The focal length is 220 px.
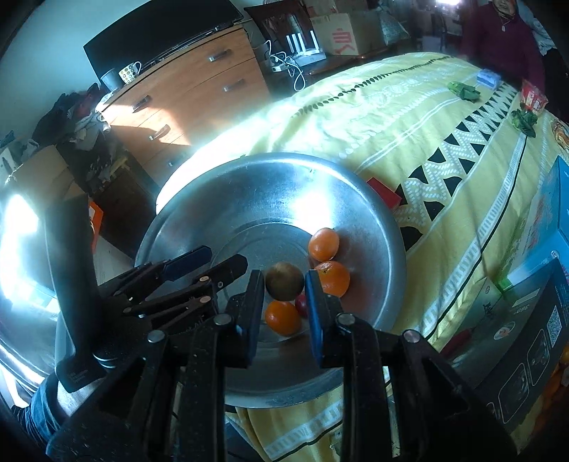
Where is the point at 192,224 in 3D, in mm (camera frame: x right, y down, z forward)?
(-119, -2, 280)

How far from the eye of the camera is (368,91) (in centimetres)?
47.7

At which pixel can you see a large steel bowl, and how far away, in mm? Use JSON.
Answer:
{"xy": [249, 185], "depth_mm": 295}

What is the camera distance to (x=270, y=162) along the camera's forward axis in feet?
0.918

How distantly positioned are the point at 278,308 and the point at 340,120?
0.410 meters

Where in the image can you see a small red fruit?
(301, 305)

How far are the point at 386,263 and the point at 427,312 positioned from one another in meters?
0.085

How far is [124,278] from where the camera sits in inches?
6.43

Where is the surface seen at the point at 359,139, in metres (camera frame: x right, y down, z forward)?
(0.154, -0.168, 0.383)

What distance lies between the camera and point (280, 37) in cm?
106.7

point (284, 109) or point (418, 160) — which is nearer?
point (418, 160)

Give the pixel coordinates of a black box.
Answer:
[526, 341]

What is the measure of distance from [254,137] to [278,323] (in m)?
0.401

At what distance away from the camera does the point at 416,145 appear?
1.098 feet

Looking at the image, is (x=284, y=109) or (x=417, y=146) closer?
(x=417, y=146)

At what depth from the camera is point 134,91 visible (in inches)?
26.63

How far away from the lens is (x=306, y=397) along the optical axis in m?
0.124

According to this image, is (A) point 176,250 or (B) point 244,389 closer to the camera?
(B) point 244,389

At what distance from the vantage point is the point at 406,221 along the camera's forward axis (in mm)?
261

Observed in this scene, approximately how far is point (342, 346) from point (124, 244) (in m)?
1.390
